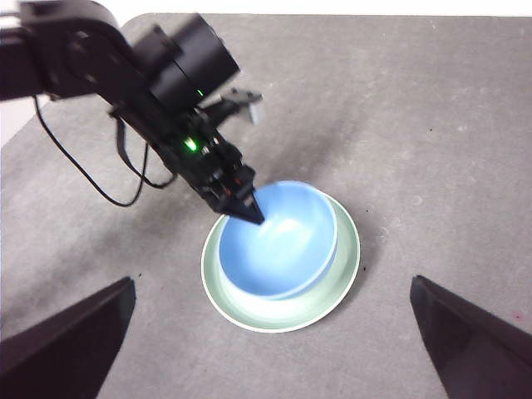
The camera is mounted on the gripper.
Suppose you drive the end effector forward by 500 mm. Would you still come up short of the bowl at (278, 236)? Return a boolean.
false
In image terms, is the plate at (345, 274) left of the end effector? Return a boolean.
false
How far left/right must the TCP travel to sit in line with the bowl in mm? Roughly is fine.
7 mm to the right
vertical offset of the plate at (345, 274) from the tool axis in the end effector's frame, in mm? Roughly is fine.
172 mm down
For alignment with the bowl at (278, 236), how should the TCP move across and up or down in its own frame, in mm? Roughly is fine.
7 mm to the right, 144 mm down
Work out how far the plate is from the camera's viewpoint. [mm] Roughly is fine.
442 mm
